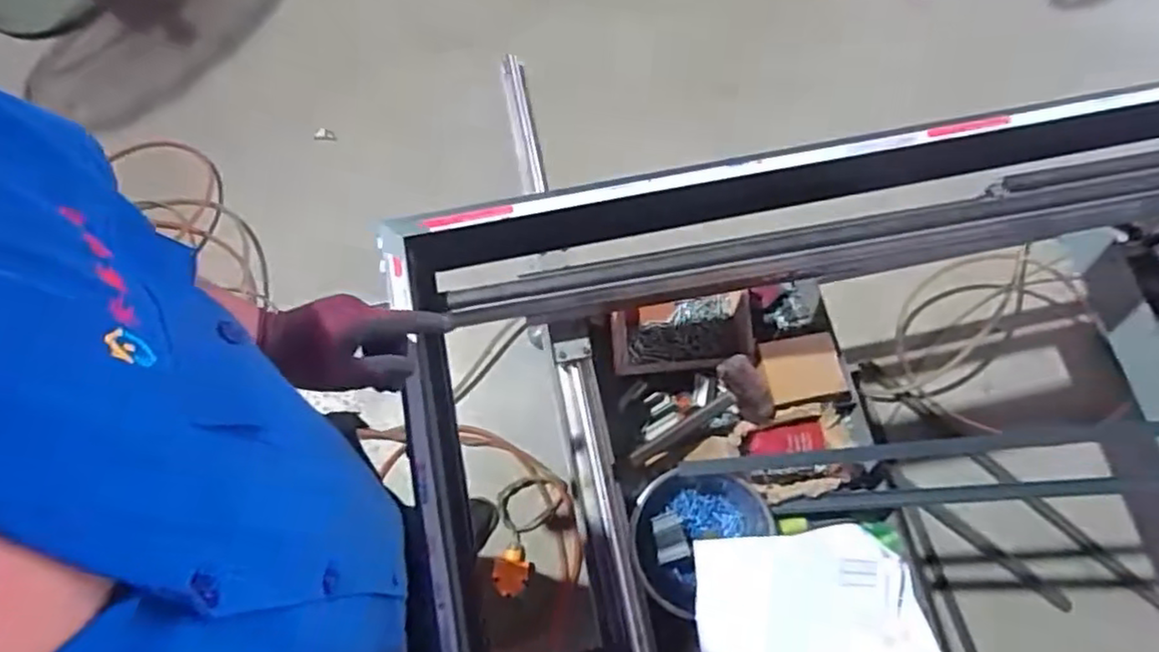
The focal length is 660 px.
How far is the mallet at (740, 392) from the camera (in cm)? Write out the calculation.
Edge pixels: (630, 454), (773, 405)
Physical size ≈ 23.6 cm
Size in pixels = √((773 − 630)² + (454 − 405)²) = 151 px
Depth = focal length × physical size / size in pixels = 660 × 23.6 / 151 = 103.2 cm
